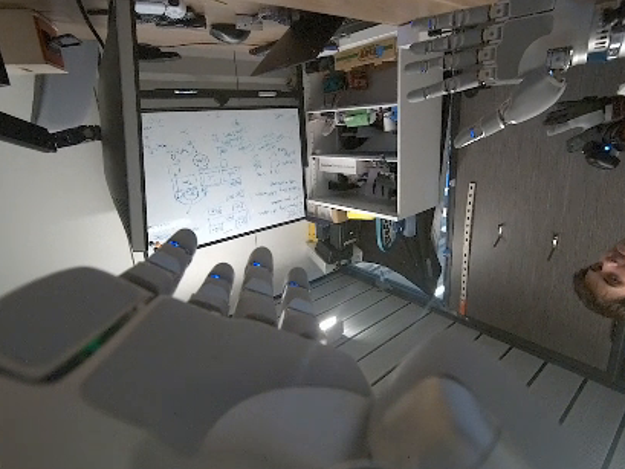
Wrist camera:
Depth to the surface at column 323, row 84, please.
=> 2.46 meters
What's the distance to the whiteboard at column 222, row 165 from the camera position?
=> 2.07 meters
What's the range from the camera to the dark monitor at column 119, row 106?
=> 0.56 meters
